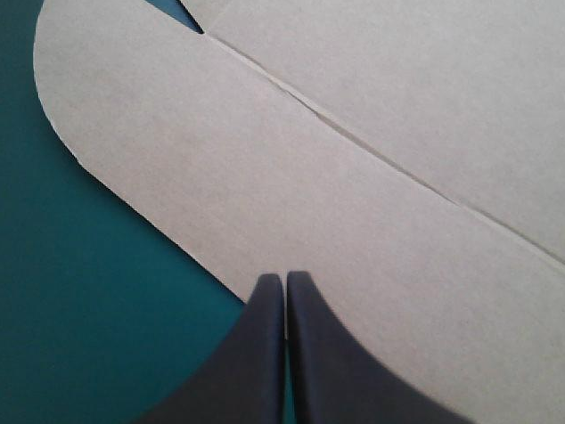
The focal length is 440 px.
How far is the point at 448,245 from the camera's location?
7.94 inches

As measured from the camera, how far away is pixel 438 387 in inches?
7.39

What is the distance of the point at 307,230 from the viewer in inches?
8.27

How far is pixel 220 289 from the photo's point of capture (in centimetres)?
20.8

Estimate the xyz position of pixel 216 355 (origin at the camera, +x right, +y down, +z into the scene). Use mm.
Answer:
(-12, 25, 80)

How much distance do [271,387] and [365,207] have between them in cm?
15.0

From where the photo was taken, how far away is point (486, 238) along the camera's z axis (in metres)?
0.201

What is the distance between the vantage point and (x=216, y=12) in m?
0.247

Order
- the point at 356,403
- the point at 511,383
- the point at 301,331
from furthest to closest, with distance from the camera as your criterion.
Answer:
the point at 511,383 > the point at 301,331 > the point at 356,403

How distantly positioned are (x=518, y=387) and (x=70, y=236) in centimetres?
21.3

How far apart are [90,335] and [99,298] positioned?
17mm

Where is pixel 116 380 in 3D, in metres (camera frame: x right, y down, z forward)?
(-0.074, 0.076, 0.203)

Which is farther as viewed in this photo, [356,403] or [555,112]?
[555,112]

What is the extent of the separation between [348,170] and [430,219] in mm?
45

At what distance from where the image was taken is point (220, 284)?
209mm

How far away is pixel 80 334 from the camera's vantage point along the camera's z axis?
0.210 metres

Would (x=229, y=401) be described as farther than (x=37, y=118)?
No

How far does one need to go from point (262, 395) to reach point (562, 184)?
0.193 metres

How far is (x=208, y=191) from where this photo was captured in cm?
22.0

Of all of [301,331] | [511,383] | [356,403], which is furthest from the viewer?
[511,383]

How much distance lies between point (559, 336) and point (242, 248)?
13.9cm

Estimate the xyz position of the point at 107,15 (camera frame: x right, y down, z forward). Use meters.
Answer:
(-0.103, -0.115, 0.254)

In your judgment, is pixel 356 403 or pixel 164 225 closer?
pixel 356 403
